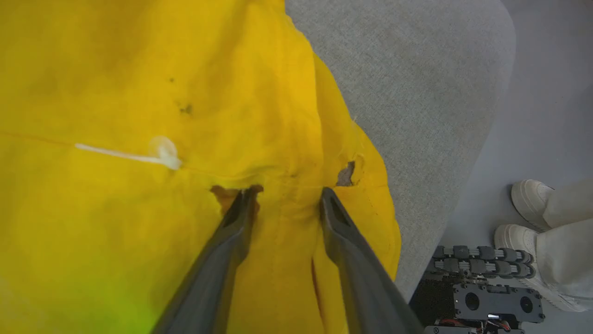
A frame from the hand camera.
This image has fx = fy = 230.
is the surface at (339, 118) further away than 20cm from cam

No.

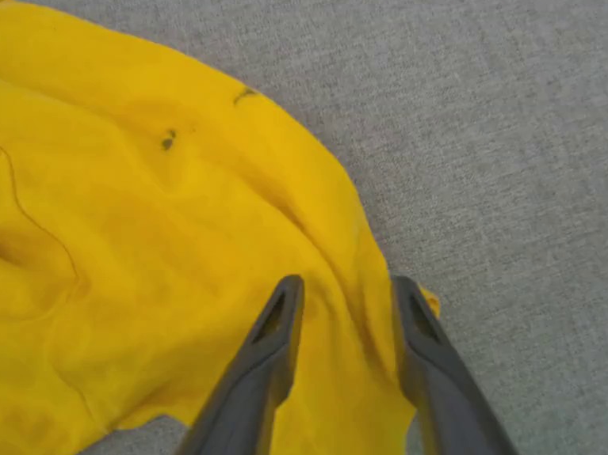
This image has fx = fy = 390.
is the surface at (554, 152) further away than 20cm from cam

No.

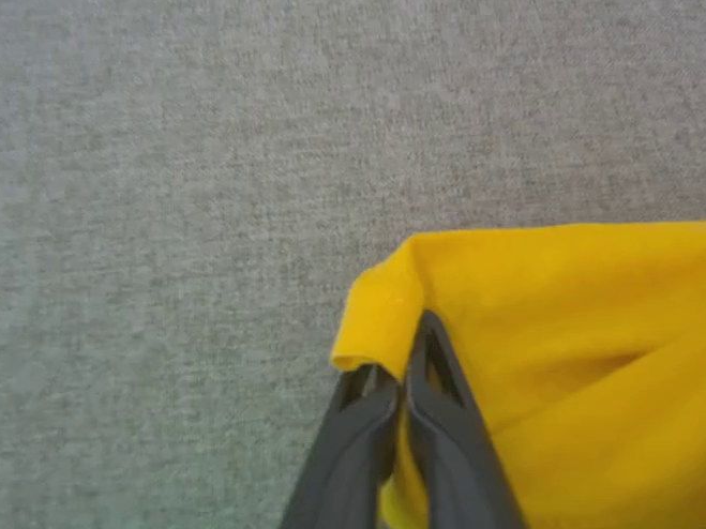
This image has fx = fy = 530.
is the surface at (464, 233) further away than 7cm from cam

Yes.

